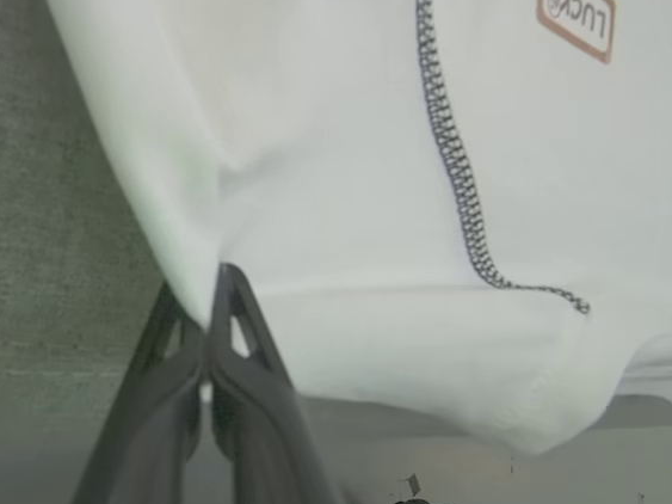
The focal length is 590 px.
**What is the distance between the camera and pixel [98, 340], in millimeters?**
I'd say 118 millimeters.

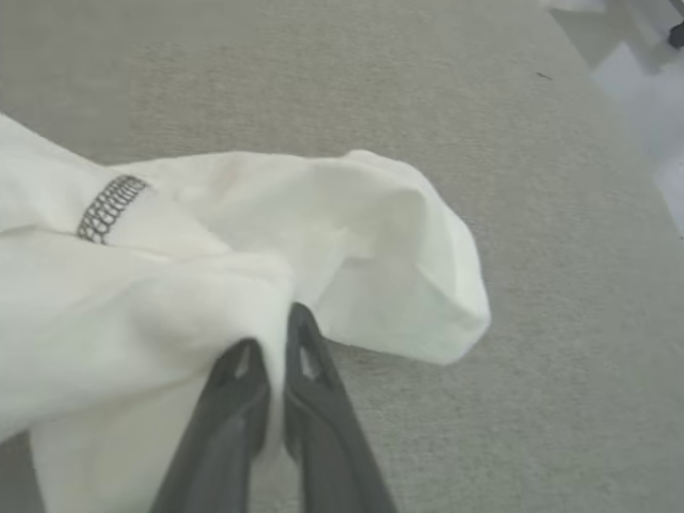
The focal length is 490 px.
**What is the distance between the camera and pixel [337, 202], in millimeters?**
I'd say 161 millimeters.

